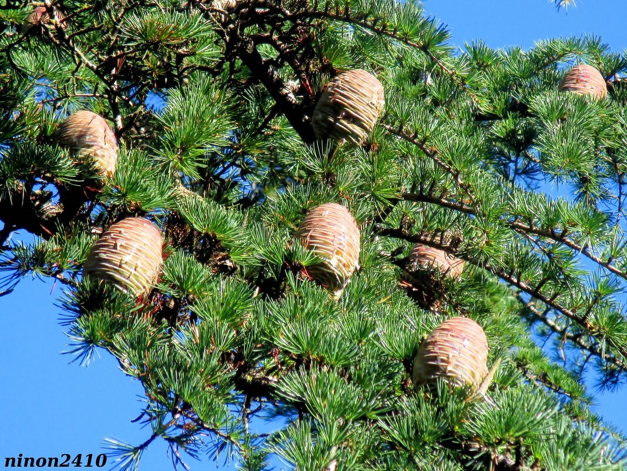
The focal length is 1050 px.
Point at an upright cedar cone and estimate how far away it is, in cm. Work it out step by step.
Location: (331, 244)
Edges: (325, 204), (338, 294)
Size in pixels = sqrt((338 - 325)^2 + (294 - 204)^2) = 91 px
Real size ≈ 8.2 cm
Distance = focal length * real size / size in pixels = 1050 * 8.2 / 91 = 94.6 cm
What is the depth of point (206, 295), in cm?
91.6
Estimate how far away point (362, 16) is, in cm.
108.9
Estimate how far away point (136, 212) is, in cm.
97.3
